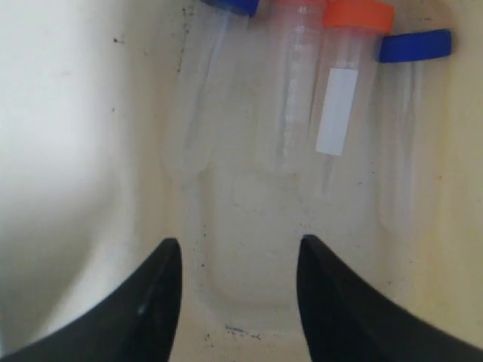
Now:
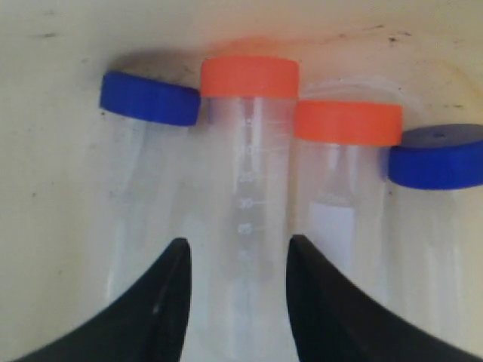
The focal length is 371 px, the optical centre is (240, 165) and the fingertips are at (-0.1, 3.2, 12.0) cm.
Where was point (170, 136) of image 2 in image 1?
[234, 26]
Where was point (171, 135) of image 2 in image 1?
[235, 26]
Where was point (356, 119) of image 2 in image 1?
[363, 12]
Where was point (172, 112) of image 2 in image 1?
[242, 2]
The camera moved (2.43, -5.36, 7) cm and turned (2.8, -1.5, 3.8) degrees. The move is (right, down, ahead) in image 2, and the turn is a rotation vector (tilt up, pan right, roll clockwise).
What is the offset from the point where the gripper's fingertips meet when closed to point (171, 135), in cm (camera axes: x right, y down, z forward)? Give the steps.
Same point in image 1: (235, 26)
Lens distortion: small
With the camera's turn undone = (235, 26) rotated by (-2.8, 1.5, -3.8) degrees = (236, 47)
Parallax in y = 47 - 135 = -88 px
Pixels from centre = 47 - 165 = -118 px
Depth = (focal length * move down - pixels from centre * move ahead) / parallax = (371 * (-5.36) - (-118) * 7) / (-88) = (-1988.56 - (-826)) / (-88) = -1162.56 / (-88) = 13.2 cm
Right of the camera = (x - centre x) * depth / focal length = (171 - 240) * 13.2 / 371 = -2.5 cm
Down from the camera = (y - centre y) * depth / focal length = (135 - 165) * 13.2 / 371 = -1.1 cm
Offset = (right, down, depth) - fingertips = (-2.5, -1.1, 13.2) - (-0.1, 3.2, 12.0) = (-2.4, -4.3, 1.2) cm
If I closed now, would that point be between the fingertips? no
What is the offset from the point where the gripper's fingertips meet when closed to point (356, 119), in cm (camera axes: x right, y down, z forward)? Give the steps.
Same point in image 1: (363, 12)
Lens distortion: small
With the camera's turn undone = (363, 12) rotated by (-2.8, 1.5, -3.8) degrees = (362, 24)
Parallax in y = 24 - 119 = -95 px
Pixels from centre = 24 - 165 = -141 px
Depth = (focal length * move down - pixels from centre * move ahead) / parallax = (371 * (-5.36) - (-141) * 7) / (-95) = (-1988.56 - (-987)) / (-95) = -1001.56 / (-95) = 10.5 cm
Right of the camera = (x - centre x) * depth / focal length = (356 - 240) * 10.5 / 371 = 3.3 cm
Down from the camera = (y - centre y) * depth / focal length = (119 - 165) * 10.5 / 371 = -1.3 cm
Offset = (right, down, depth) - fingertips = (3.3, -1.3, 10.5) - (-0.1, 3.2, 12.0) = (3.4, -4.5, -1.5) cm
If I closed now, would that point be between the fingertips? no
